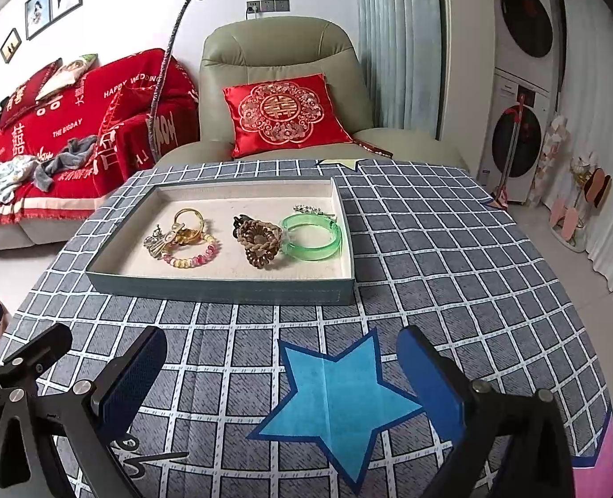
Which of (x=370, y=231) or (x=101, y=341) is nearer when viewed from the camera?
(x=101, y=341)

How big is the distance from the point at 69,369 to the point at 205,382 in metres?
0.153

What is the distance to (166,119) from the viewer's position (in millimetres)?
1050

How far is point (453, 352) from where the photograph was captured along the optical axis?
8.17 inches

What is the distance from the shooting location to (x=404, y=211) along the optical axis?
0.388 meters

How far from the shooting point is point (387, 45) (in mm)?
967

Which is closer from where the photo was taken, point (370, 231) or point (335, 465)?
point (335, 465)

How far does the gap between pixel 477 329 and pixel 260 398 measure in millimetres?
212

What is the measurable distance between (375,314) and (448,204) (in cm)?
27.3

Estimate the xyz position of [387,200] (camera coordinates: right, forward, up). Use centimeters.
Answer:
(12.7, 41.0, 7.5)

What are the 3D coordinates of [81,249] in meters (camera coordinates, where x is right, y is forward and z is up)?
(-0.350, 0.321, 0.000)

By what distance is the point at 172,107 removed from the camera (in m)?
1.106

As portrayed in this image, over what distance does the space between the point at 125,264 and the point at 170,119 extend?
110.9 centimetres

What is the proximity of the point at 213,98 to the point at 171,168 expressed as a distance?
2.231 ft

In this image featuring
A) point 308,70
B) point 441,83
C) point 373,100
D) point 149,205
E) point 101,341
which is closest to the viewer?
point 101,341

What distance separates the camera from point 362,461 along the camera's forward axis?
143 mm

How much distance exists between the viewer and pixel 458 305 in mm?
248

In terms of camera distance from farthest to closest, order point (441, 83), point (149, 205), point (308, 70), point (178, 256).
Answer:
point (308, 70)
point (441, 83)
point (149, 205)
point (178, 256)

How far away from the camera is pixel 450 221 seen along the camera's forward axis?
0.368 meters

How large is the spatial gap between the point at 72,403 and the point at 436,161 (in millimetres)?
878

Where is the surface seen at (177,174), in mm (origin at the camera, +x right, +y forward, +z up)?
(-266, 509, 156)

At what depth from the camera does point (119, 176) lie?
0.815 metres

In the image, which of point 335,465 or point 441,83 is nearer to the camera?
point 335,465
